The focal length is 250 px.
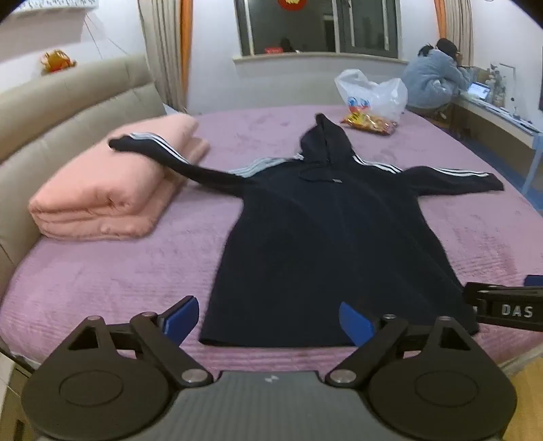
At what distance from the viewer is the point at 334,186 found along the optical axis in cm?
68.6

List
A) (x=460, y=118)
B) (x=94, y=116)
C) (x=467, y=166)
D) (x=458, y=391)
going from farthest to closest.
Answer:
(x=460, y=118) → (x=94, y=116) → (x=467, y=166) → (x=458, y=391)

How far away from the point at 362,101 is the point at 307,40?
3.869 feet

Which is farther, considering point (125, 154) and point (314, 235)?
point (125, 154)

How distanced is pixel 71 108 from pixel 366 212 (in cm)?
131.3

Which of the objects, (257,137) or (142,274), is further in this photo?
(257,137)

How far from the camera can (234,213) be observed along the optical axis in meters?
0.65

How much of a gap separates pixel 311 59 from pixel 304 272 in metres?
2.16

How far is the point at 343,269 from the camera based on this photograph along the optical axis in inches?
18.19

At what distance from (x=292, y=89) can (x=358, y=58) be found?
719 mm

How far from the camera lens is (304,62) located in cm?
182.5

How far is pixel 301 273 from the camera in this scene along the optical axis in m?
0.46

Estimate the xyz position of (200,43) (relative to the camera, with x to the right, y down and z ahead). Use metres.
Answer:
(-0.620, -1.778, 1.684)

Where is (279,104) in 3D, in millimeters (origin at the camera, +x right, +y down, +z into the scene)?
(90, -1254, 2080)

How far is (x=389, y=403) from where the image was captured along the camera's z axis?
0.05 m

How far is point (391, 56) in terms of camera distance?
173.4 centimetres

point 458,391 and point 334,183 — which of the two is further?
point 334,183

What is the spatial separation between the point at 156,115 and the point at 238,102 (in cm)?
85.3

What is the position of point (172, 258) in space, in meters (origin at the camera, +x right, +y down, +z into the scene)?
(-0.218, 0.038, 0.539)

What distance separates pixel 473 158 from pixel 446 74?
951 mm

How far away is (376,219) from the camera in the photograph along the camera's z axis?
556 mm

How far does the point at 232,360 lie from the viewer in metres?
0.36

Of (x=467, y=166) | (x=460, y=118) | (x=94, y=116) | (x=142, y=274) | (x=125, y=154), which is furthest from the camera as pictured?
(x=460, y=118)
